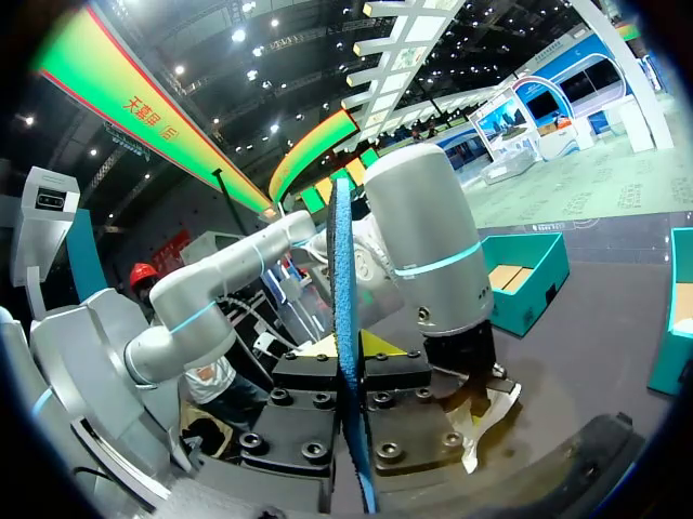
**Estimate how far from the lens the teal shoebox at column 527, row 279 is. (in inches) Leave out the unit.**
16.7

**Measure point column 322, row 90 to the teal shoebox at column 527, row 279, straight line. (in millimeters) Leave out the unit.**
7477

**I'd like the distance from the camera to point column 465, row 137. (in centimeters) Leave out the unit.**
696.5

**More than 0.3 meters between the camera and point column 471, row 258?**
No.

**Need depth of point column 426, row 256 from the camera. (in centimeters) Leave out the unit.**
19.9

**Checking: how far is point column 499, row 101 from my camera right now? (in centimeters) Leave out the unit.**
464.0

